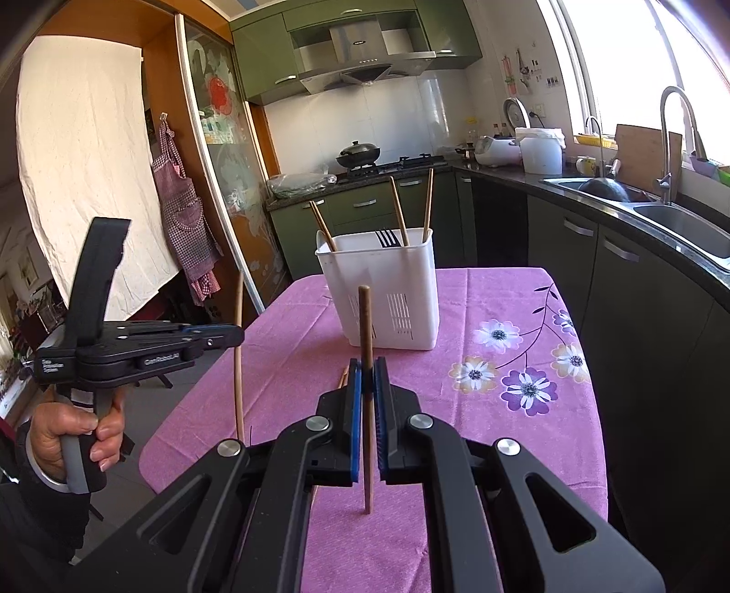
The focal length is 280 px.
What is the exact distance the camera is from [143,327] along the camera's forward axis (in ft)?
0.59

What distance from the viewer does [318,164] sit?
2090 mm

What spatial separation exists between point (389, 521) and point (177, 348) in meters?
0.22

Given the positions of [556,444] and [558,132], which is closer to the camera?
[556,444]

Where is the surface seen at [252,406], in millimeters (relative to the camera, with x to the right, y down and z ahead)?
(-155, 149, 357)

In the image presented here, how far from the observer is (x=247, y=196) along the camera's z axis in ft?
5.06

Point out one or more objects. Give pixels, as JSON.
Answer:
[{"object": "darker chopstick", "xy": [365, 319]}]

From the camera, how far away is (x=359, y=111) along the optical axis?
1884 millimetres

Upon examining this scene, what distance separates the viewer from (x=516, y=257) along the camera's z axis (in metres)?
1.12

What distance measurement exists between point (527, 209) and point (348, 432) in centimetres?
110.9

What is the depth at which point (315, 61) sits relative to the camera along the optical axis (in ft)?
5.33

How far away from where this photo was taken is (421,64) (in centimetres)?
143.5

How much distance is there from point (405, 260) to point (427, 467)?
260 mm

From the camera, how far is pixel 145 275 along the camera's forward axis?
3.150ft

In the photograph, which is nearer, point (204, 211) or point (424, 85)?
point (204, 211)

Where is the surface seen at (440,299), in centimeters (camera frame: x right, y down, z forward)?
(13.6, -0.2, 48.1)

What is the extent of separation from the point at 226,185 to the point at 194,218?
26.7cm
